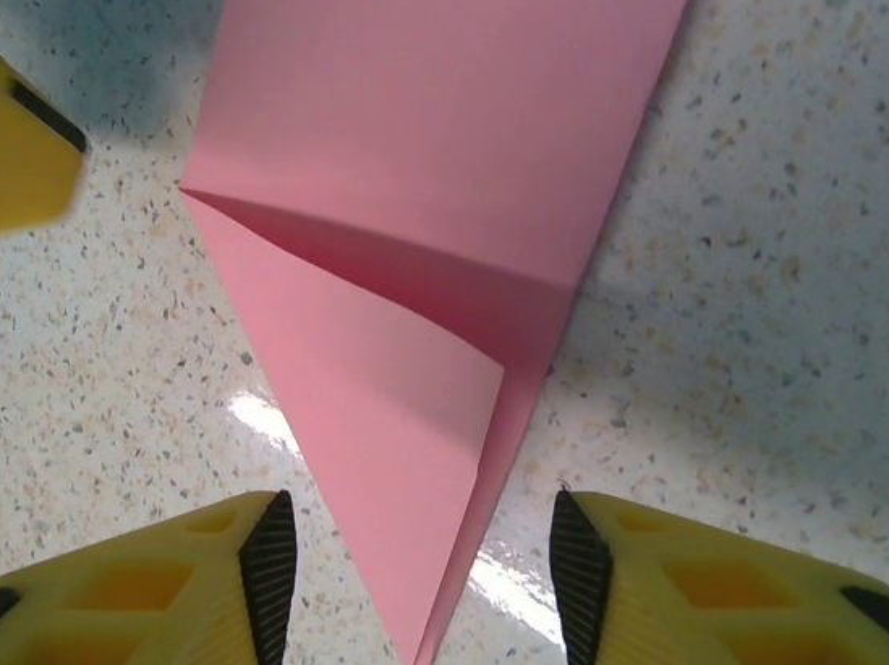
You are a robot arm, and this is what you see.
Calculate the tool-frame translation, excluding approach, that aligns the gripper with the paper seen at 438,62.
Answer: 0.2 inches right, 2.1 inches up
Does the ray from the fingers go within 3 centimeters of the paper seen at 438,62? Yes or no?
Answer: no
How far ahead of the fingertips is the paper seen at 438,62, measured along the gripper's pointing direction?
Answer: ~3.6 inches
